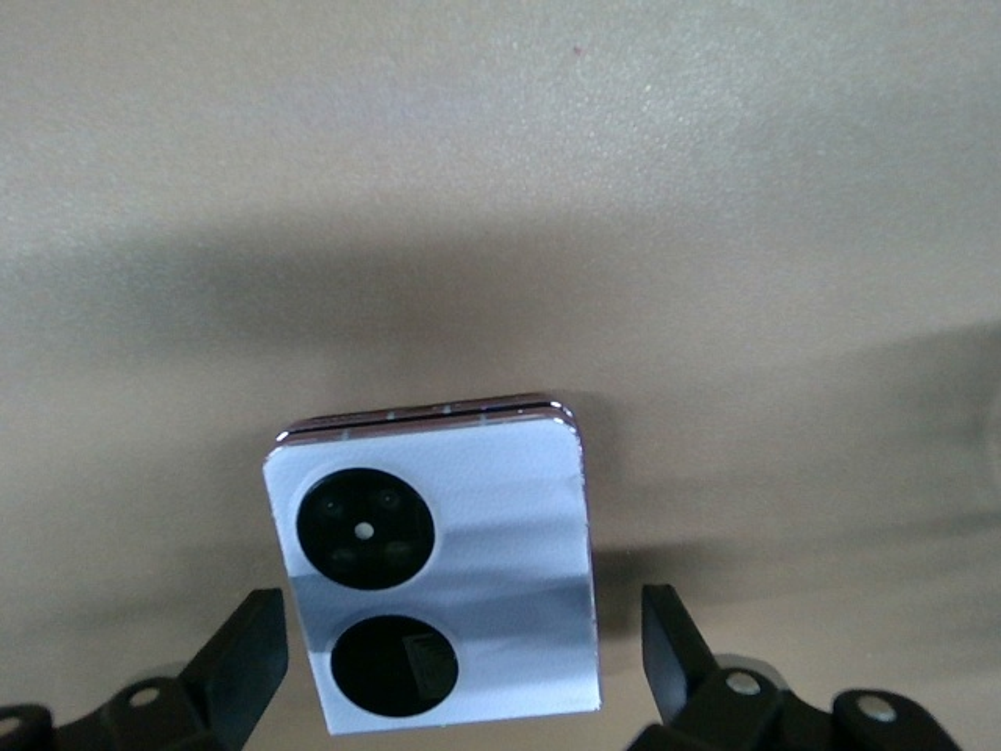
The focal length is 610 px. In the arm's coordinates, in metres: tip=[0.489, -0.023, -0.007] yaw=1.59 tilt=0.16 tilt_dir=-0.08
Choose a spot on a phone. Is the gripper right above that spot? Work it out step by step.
Phone: pixel (438, 571)
Going straight down, the gripper lands at: (464, 598)
Error right in the picture ≈ -0.005 m
Error up in the picture ≈ 0.018 m
Picture right, in the arm's axes = (cos(yaw), sin(yaw)) = (cos(1.59), sin(1.59)) = (-0.019, 1.000)
Picture up, in the arm's axes = (-sin(yaw), cos(yaw)) = (-1.000, -0.019)
Move = error right × picture right + error up × picture up = -0.005 × (-0.019, 1.000) + 0.018 × (-1.000, -0.019) = (-0.018, -0.005) m
New position = tip + move = (0.489, -0.023) + (-0.018, -0.005) = (0.471, -0.028) m
Distance to move = √((-0.018)² + (-0.005)²) = 0.019 m
Lined up (within 0.02 m)? 0.019 < 0.02, so yes
